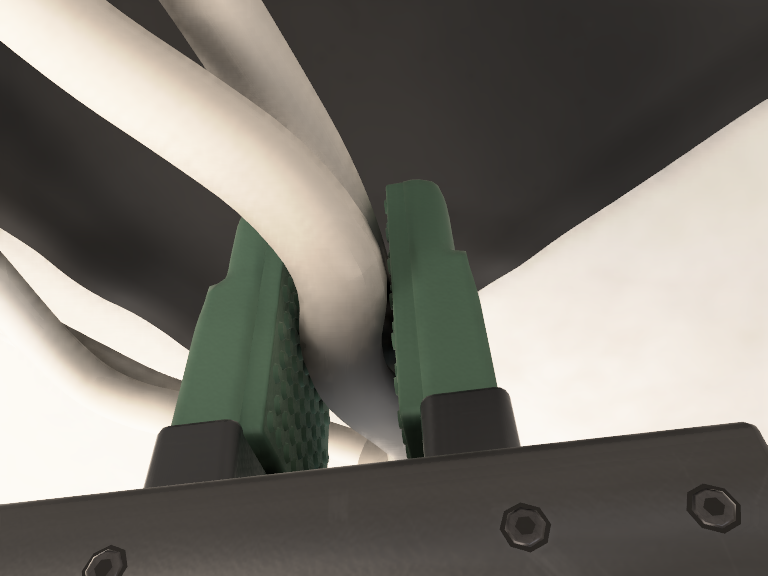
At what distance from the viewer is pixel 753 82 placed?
180 millimetres

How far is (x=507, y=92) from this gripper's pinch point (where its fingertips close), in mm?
86

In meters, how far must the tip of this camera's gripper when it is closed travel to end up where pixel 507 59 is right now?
0.087

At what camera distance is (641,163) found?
0.197 m

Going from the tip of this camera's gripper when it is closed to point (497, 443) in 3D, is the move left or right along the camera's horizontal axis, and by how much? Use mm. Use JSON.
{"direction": "right", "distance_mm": 19}

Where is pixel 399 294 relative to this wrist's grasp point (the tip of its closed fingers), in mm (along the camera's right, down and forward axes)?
(8, 7, -36)

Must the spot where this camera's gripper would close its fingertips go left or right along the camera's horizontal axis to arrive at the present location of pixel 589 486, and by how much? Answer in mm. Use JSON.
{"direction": "right", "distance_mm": 27}

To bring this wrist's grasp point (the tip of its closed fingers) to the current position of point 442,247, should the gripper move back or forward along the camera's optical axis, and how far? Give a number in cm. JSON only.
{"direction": "back", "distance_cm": 3.0}

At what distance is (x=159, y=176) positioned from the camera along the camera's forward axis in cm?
20.2

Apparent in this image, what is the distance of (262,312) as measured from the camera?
3.83 inches

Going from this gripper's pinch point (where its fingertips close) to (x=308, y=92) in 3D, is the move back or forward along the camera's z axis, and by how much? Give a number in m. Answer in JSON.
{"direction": "back", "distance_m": 0.028}

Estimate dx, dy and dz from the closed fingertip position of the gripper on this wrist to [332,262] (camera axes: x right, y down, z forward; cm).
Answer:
(-0.1, 0.2, -4.5)

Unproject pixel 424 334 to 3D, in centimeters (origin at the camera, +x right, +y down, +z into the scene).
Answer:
(0.6, 0.7, 8.8)

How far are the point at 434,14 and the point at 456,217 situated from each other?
0.067m

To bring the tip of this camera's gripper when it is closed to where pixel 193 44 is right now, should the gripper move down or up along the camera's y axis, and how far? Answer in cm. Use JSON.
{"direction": "up", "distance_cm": 3.3}

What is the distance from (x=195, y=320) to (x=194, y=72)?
0.555 feet

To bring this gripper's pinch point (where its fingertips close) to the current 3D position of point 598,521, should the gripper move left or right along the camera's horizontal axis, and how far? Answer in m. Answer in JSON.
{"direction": "right", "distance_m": 0.027}

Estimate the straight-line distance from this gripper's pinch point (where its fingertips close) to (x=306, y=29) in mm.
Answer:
80

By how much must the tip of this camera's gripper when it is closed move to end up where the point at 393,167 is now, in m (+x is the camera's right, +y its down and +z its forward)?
(0.009, -0.034, 0.069)
